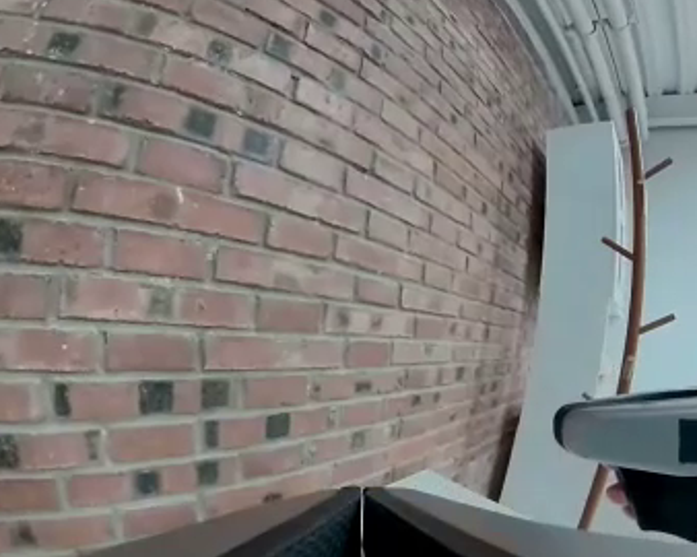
What distance separates the surface at (258, 205) from the camera in metres? 0.425 m
What distance separates the surface at (514, 151) from the camera in metres? 1.013 m
What distance separates the surface at (634, 333) from the camera in metres? 0.555 m
What distance separates the surface at (240, 459) from the camera in metres? 0.387 m
What distance separates the surface at (512, 190) from the camera in metres? 0.992 m
What distance separates the surface at (477, 357) from the camera in metres? 0.844 m
From where this photo was taken, how far away is the surface at (434, 341) in metres? 0.695 m
